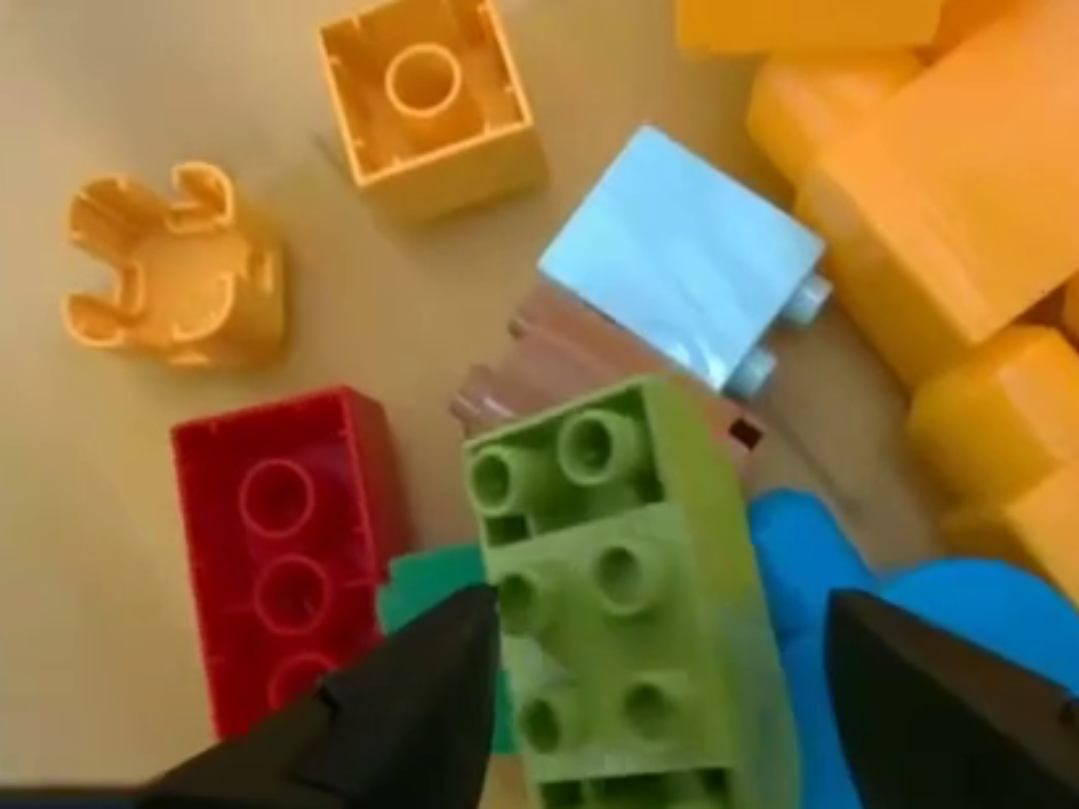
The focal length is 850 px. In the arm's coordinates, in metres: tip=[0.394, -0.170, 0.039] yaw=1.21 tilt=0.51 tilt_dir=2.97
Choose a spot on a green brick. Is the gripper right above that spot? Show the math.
Green brick: at (603, 488)
Where the gripper would land: (668, 620)
Gap right in the picture ≈ -0.008 m
Gap up in the picture ≈ 0.017 m
Picture right, in the arm's axes = (cos(yaw), sin(yaw)) = (cos(1.21), sin(1.21)) = (0.353, 0.936)
Picture up, in the arm's axes = (-sin(yaw), cos(yaw)) = (-0.936, 0.353)
Move = gap right × picture right + gap up × picture up = -0.008 × (0.353, 0.936) + 0.017 × (-0.936, 0.353) = (-0.019, -0.001) m
New position = tip + move = (0.394, -0.170) + (-0.019, -0.001) = (0.375, -0.171) m
Distance to move = √((-0.019)² + (-0.001)²) = 0.019 m
Lined up (within 0.02 m)? 0.019 < 0.02, so yes
